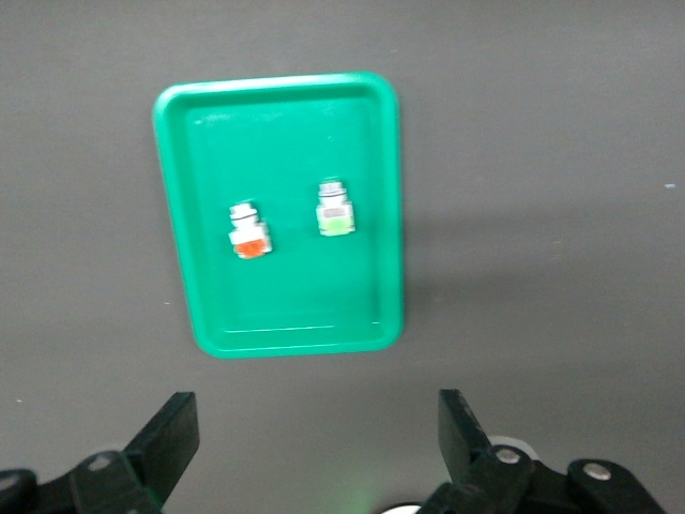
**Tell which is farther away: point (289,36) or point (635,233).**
point (635,233)

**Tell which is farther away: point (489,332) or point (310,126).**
point (489,332)

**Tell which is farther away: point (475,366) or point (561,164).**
point (475,366)

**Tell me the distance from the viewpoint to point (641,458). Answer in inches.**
24.8

